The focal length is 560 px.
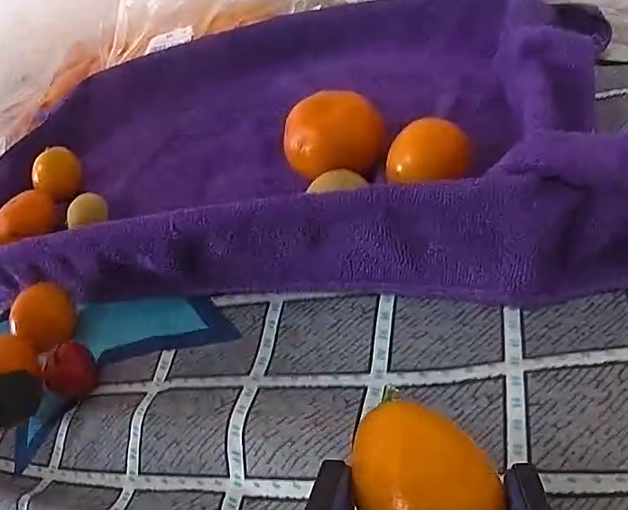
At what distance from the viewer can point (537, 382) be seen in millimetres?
148

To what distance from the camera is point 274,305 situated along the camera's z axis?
21.0 centimetres

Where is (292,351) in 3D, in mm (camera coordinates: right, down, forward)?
(-8, 33, 192)

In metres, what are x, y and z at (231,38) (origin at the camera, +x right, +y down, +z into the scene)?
(-0.062, -0.151, 0.366)

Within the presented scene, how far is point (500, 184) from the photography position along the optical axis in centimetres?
16.3

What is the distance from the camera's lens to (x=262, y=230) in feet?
0.650

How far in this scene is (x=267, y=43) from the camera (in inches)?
14.12

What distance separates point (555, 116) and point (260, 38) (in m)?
0.231

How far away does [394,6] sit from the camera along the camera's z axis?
1.064 feet

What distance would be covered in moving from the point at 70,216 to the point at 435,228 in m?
0.198

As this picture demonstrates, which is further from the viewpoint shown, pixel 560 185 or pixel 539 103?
pixel 539 103

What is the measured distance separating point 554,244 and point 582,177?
23 millimetres

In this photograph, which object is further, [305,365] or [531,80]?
[531,80]

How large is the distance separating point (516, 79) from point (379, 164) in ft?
0.228

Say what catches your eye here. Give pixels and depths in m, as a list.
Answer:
- egg-shaped orange fruit (429, 491): 0.098 m
- towel (382, 247): 0.184 m

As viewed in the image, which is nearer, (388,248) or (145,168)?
(388,248)

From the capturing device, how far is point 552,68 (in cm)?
21.3

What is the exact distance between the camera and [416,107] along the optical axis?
275mm
